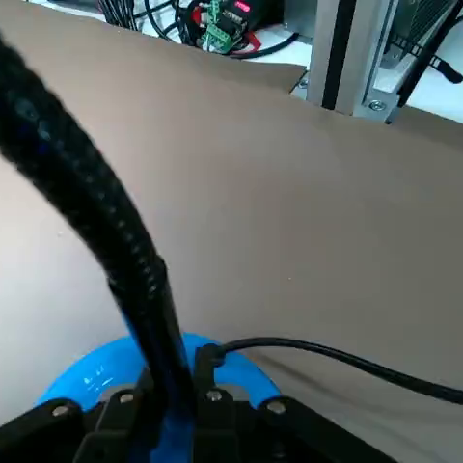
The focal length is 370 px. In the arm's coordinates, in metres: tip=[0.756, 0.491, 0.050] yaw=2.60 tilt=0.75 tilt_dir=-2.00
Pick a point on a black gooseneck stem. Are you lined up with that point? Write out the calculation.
Black gooseneck stem: at (77, 183)
Where the gripper would land if lowered straight down: (183, 363)
Error right in the image ≈ 0.004 m
Error up in the image ≈ -0.010 m (as if seen from straight overhead; perspective puts the point's pixel above the landing spot)
Image right, in the arm's axes = (cos(yaw), sin(yaw)) = (cos(2.60), sin(2.60)) = (-0.857, 0.516)
Image up, in the arm's axes = (-sin(yaw), cos(yaw)) = (-0.516, -0.857)
Move = error right × image right + error up × image up = 0.004 × (-0.857, 0.516) + (-0.010) × (-0.516, -0.857) = (0.002, 0.011) m
New position = tip + move = (0.756, 0.491) + (0.002, 0.011) = (0.758, 0.502) m
Distance to move = √(0.002² + 0.011²) = 0.011 m
Lined up (within 0.02 m)? 0.011 < 0.02, so yes
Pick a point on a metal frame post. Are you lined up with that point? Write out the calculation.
Metal frame post: at (346, 48)
Where the gripper would land if lowered straight down: (183, 363)
Error right in the image ≈ 0.103 m
Error up in the image ≈ 0.186 m
Image right, in the arm's axes = (cos(yaw), sin(yaw)) = (cos(2.60), sin(2.60)) = (-0.857, 0.516)
Image up, in the arm's axes = (-sin(yaw), cos(yaw)) = (-0.516, -0.857)
Move = error right × image right + error up × image up = 0.103 × (-0.857, 0.516) + 0.186 × (-0.516, -0.857) = (-0.184, -0.106) m
New position = tip + move = (0.756, 0.491) + (-0.184, -0.106) = (0.572, 0.385) m
Distance to move = √((-0.184)² + (-0.106)²) = 0.212 m
Lined up (within 0.02 m)? 0.212 ≥ 0.02, so no
